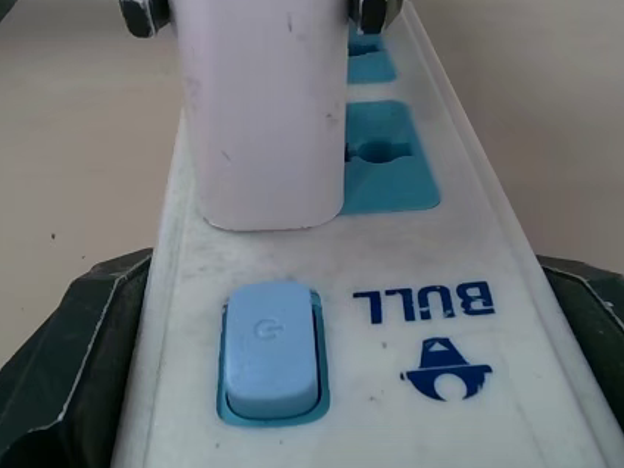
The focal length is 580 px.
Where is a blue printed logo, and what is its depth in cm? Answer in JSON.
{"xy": [442, 359], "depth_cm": 7.0}
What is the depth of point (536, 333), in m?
0.072
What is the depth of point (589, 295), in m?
0.077
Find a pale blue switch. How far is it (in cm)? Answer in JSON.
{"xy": [273, 383], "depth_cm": 6.6}
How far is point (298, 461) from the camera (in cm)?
6.3
